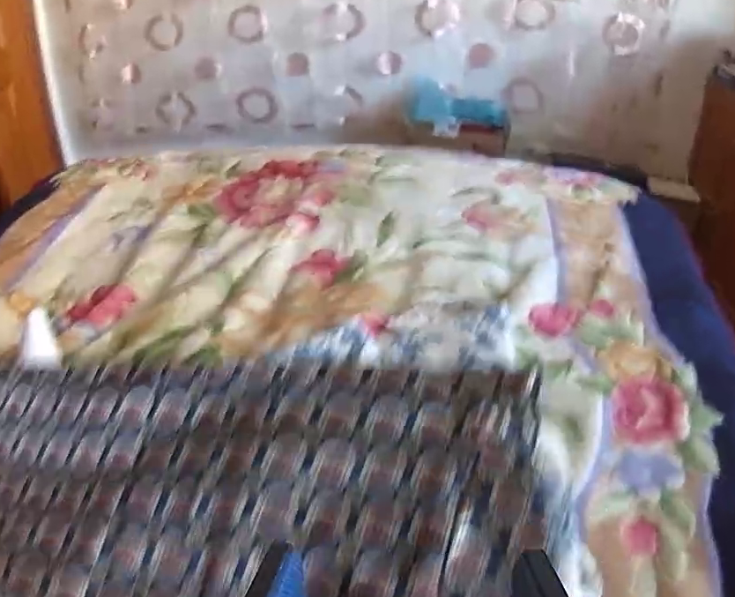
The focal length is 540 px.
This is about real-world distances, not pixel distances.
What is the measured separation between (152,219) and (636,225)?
95.9cm

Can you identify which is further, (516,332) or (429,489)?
(516,332)

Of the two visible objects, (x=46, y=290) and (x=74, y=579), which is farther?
(x=46, y=290)

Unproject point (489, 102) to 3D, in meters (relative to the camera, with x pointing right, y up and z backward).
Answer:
(0.392, 0.677, -1.721)

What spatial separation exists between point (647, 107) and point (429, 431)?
1873mm

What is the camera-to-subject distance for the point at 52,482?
19.9cm

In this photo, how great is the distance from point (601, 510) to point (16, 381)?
0.519 m

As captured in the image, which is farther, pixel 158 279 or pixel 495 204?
pixel 495 204

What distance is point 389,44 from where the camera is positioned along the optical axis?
1.716 meters

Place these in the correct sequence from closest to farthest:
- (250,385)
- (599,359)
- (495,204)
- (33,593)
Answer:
(33,593), (250,385), (599,359), (495,204)

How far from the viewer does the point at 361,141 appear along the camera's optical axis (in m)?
1.913

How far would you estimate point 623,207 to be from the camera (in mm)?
1053

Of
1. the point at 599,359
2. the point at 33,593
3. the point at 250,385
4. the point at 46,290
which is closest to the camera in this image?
the point at 33,593

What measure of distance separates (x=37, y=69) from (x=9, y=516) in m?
2.241

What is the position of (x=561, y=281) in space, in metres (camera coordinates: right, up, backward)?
(0.300, 0.034, -0.808)

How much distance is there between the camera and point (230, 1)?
166.0 centimetres

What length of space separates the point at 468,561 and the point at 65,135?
2423mm

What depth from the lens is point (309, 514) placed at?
18.1cm

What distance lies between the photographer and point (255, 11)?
5.495 ft

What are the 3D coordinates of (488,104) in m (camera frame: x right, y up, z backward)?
(0.386, 0.667, -1.713)

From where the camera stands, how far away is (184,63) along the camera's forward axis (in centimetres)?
180.7

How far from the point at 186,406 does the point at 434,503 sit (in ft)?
0.390

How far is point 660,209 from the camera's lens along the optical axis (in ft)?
3.513
